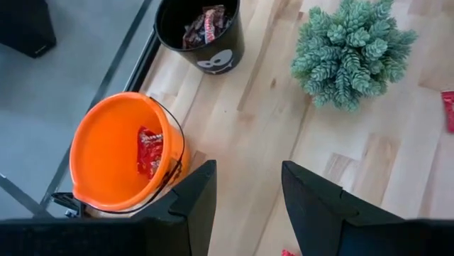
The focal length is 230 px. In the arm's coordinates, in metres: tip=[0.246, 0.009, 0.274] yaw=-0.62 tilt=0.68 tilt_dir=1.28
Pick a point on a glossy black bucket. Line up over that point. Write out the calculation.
Glossy black bucket: at (215, 57)
Where the gripper would land: (280, 190)
Error right in the picture ≈ -0.090 m
Error up in the picture ≈ 0.212 m
Picture right, in the arm's axes = (cos(yaw), sin(yaw)) = (cos(-0.62), sin(-0.62)) = (0.814, -0.581)
Picture up, in the arm's axes = (-sin(yaw), cos(yaw)) = (0.581, 0.814)
Move = error right × picture right + error up × picture up = -0.090 × (0.814, -0.581) + 0.212 × (0.581, 0.814) = (0.050, 0.225) m
New position = tip + move = (0.246, 0.009) + (0.050, 0.225) = (0.296, 0.234) m
Distance to move = √(0.050² + 0.225²) = 0.230 m
Lined up already (within 0.02 m)? 0.230 ≥ 0.02, so no
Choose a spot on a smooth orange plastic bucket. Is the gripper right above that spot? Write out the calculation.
Smooth orange plastic bucket: at (112, 188)
Where the gripper would land: (280, 190)
Error right in the picture ≈ -0.251 m
Error up in the picture ≈ 0.002 m
Picture right, in the arm's axes = (cos(yaw), sin(yaw)) = (cos(-0.62), sin(-0.62)) = (0.814, -0.581)
Picture up, in the arm's axes = (-sin(yaw), cos(yaw)) = (0.581, 0.814)
Move = error right × picture right + error up × picture up = -0.251 × (0.814, -0.581) + 0.002 × (0.581, 0.814) = (-0.203, 0.147) m
New position = tip + move = (0.246, 0.009) + (-0.203, 0.147) = (0.043, 0.156) m
Distance to move = √((-0.203)² + 0.147²) = 0.251 m
Lined up (within 0.02 m)? 0.251 ≥ 0.02, so no
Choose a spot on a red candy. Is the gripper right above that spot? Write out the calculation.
Red candy: at (150, 141)
Where the gripper would land: (280, 190)
Error right in the picture ≈ -0.216 m
Error up in the picture ≈ 0.083 m
Picture right, in the arm's axes = (cos(yaw), sin(yaw)) = (cos(-0.62), sin(-0.62)) = (0.814, -0.581)
Picture up, in the arm's axes = (-sin(yaw), cos(yaw)) = (0.581, 0.814)
Move = error right × picture right + error up × picture up = -0.216 × (0.814, -0.581) + 0.083 × (0.581, 0.814) = (-0.128, 0.193) m
New position = tip + move = (0.246, 0.009) + (-0.128, 0.193) = (0.118, 0.202) m
Distance to move = √((-0.128)² + 0.193²) = 0.232 m
Lined up (within 0.02 m)? 0.232 ≥ 0.02, so no
